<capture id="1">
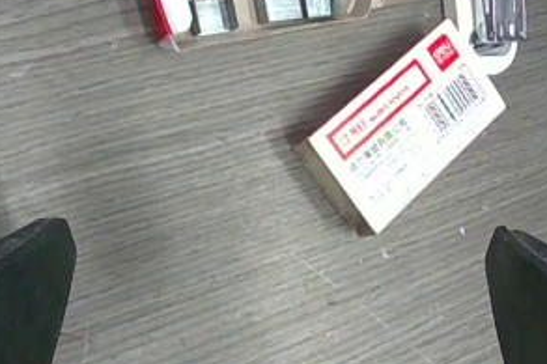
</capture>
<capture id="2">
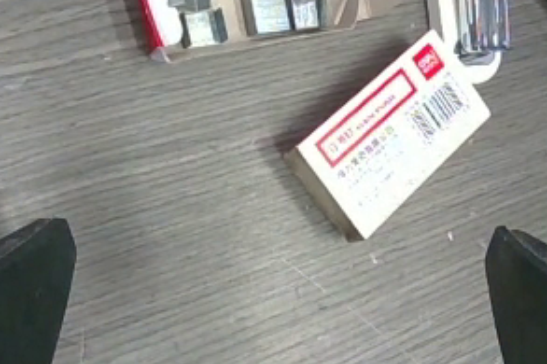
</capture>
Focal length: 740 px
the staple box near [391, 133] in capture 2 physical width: 3.7 centimetres
